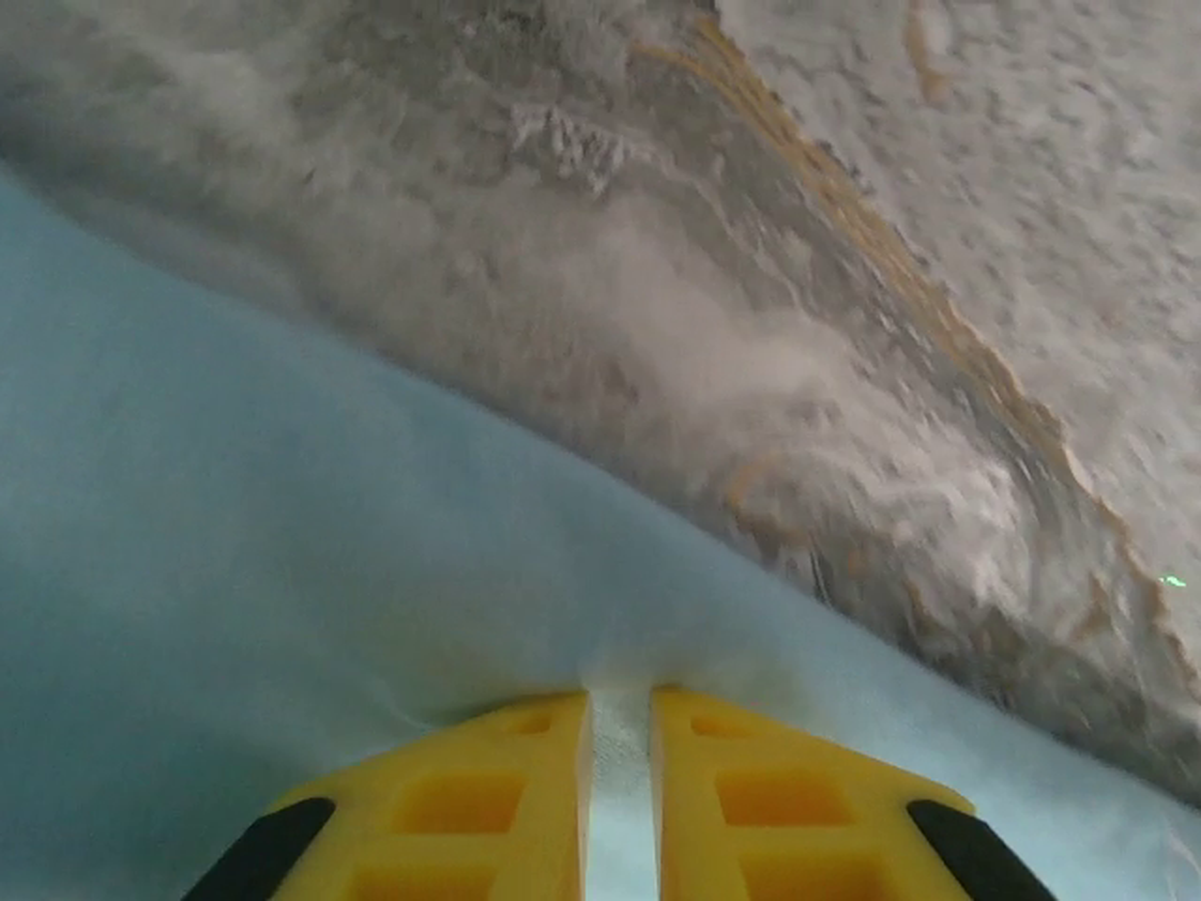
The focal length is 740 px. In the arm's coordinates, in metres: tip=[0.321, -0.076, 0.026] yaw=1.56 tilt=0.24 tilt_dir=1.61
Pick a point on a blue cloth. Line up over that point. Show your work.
Blue cloth: at (244, 564)
Spot straight below the gripper: (618, 723)
Gap right in the picture: about -0.040 m
Gap up in the picture: about 0.027 m
Picture right, in the arm's axes = (cos(yaw), sin(yaw)) = (cos(1.56), sin(1.56)) = (0.011, 1.000)
Picture up, in the arm's axes = (-sin(yaw), cos(yaw)) = (-1.000, 0.011)
Move = gap right * picture right + gap up * picture up = -0.040 * (0.011, 1.000) + 0.027 * (-1.000, 0.011) = (-0.027, -0.040) m
Target = tip + move = (0.321, -0.076) + (-0.027, -0.040) = (0.294, -0.116) m
Length of the move = sqrt((-0.027)^2 + (-0.040)^2) = 0.048 m
Lined up before moving (within 0.02 m)? 0.048 >= 0.02, so no
